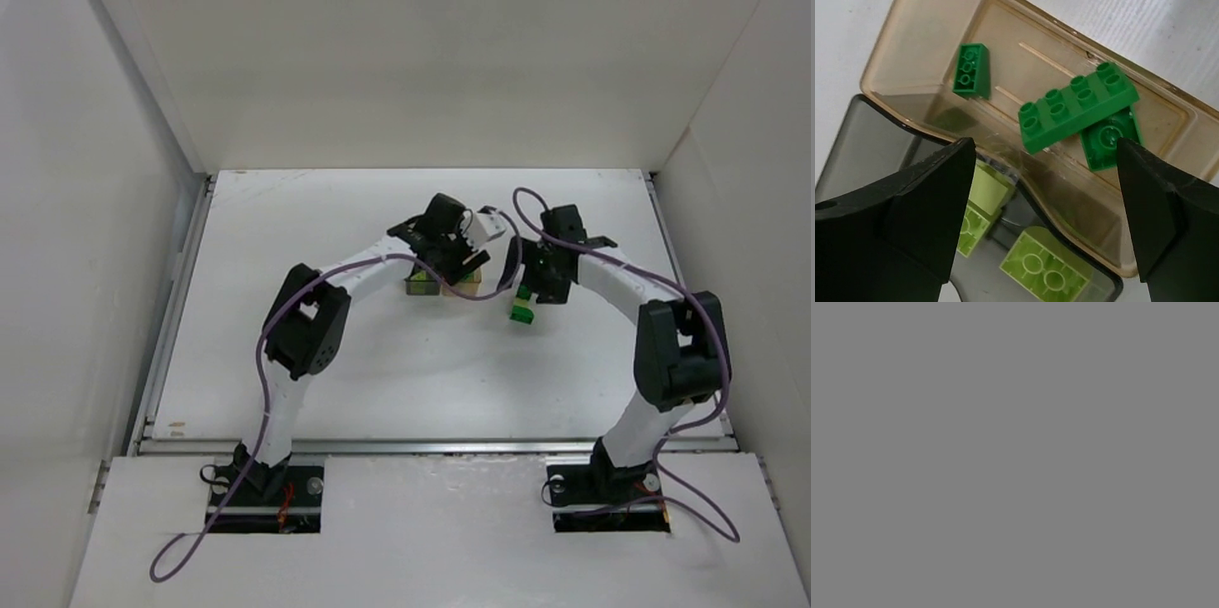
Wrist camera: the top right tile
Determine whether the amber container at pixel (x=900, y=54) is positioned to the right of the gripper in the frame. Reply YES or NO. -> NO
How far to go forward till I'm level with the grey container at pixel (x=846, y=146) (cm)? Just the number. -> 1.3
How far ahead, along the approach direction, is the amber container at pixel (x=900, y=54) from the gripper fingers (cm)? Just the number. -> 4.8
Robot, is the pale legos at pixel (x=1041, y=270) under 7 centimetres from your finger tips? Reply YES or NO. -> NO
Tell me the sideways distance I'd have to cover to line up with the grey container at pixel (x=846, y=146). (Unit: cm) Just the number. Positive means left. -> +10.7
